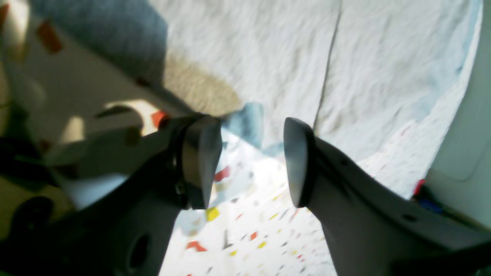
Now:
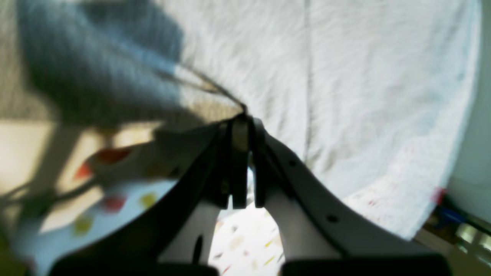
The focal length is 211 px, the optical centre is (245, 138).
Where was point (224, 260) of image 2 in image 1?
[231, 207]
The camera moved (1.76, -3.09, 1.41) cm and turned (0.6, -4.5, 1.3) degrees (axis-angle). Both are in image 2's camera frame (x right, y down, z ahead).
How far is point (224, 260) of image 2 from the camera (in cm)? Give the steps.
Same point in image 1: (231, 207)
Lens distortion: small
Corrected for the turn = (231, 207) rotated by (-0.6, 4.5, -1.3) degrees = (249, 209)
Disparity in y = 209 - 260 = -51 px
Pixels from centre = 209 - 138 = 71 px
Depth = (focal length × move down - pixels from centre × move ahead) / disparity = (211 × (-3.09) - 71 × 1.41) / (-51) = (-651.99 - 100.11) / (-51) = -752.1 / (-51) = 14.7 cm
